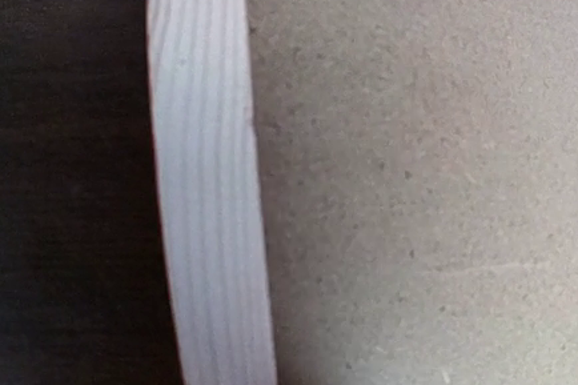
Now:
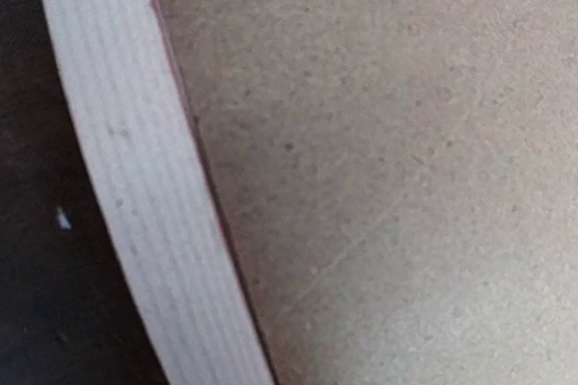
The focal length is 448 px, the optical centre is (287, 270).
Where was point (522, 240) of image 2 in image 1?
out of view
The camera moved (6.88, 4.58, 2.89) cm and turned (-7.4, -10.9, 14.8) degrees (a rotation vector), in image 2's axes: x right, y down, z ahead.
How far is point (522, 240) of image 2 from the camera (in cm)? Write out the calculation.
Match in image 1: out of view, so can't triangulate
Depth by eye ≈ 9.0 cm
